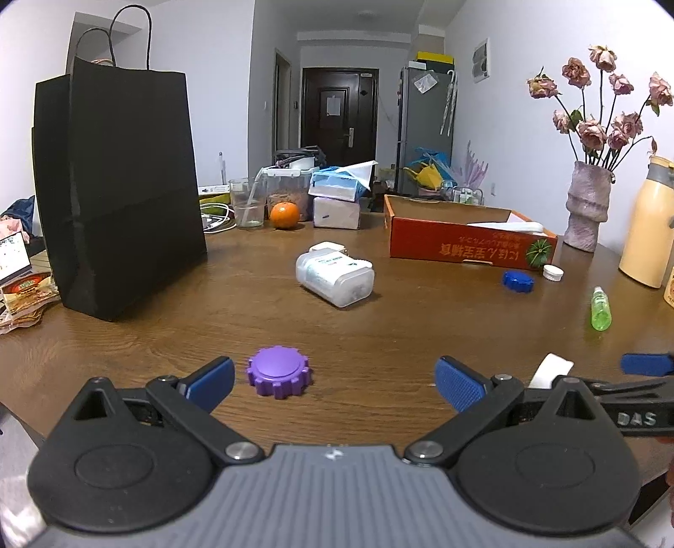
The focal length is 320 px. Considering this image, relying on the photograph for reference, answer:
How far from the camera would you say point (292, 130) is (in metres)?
4.196

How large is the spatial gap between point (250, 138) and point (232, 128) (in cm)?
20.8

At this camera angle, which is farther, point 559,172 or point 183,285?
point 559,172

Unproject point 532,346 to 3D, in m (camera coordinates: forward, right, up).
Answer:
(0.306, 0.226, -0.075)

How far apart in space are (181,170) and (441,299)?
434mm

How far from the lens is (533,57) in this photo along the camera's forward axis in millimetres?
1133

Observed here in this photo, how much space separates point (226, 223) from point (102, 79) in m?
0.478

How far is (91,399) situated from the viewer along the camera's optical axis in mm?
70

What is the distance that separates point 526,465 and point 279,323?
315mm

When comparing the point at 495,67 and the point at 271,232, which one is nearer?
the point at 271,232

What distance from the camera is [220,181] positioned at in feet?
9.128

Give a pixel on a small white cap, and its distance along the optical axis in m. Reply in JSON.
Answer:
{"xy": [553, 272], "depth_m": 0.471}

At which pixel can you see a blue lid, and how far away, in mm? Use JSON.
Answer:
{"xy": [518, 280], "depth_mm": 430}

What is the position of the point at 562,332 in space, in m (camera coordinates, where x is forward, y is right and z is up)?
(0.327, 0.293, -0.067)

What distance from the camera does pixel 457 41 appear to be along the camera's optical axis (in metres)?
2.382

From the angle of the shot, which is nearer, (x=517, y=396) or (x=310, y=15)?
(x=517, y=396)

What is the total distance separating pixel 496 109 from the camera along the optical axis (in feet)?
5.791

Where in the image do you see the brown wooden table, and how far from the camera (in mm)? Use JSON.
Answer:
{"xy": [379, 329], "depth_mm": 339}

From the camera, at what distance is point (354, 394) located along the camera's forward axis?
250 mm

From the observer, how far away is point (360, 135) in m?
4.554
